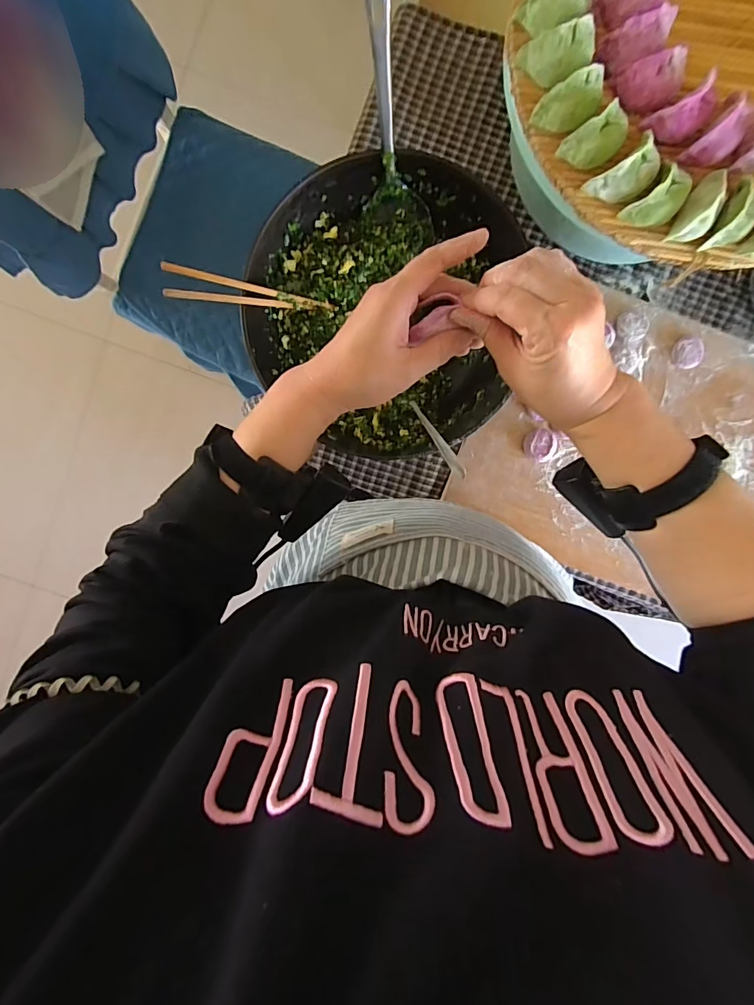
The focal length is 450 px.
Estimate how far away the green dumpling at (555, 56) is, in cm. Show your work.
Edge pixels: (518, 68), (594, 22)
True span: about 7.8 cm
Span in the image = sqrt((594 - 518)^2 + (68 - 22)^2) = 89 px
Depth = focal length * true span / span in the image = 450 * 7.8 / 89 = 39.4 cm
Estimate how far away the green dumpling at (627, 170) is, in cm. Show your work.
Edge pixels: (584, 194), (653, 138)
True span: about 7.9 cm
Span in the image = sqrt((653 - 584)^2 + (194 - 138)^2) = 89 px
Depth = focal length * true span / span in the image = 450 * 7.9 / 89 = 39.9 cm
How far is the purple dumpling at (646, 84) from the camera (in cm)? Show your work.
Edge pixels: (615, 90), (687, 53)
True span: about 7.0 cm
Span in the image = sqrt((687 - 615)^2 + (90 - 53)^2) = 81 px
Depth = focal length * true span / span in the image = 450 * 7.0 / 81 = 38.9 cm
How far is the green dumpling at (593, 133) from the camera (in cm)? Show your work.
Edge pixels: (566, 164), (627, 116)
True span: about 6.8 cm
Span in the image = sqrt((627 - 566)^2 + (164 - 116)^2) = 78 px
Depth = focal length * true span / span in the image = 450 * 6.8 / 78 = 39.2 cm
